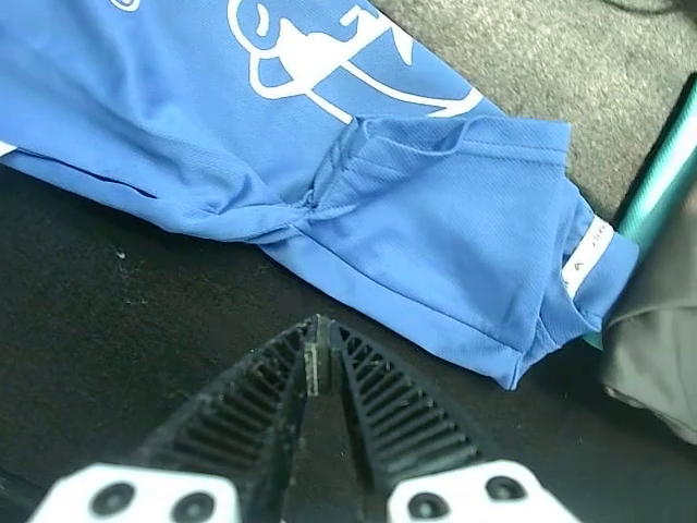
Q1. What's the camera depth reading for point (619,89) (mm)?
A1. About 243mm

Q2. how far away is point (677,198) from the camera in this shot
(in mm)
A2. About 231mm

Q3. camera to point (405,239) distance pls
(in mm)
A3. About 247mm

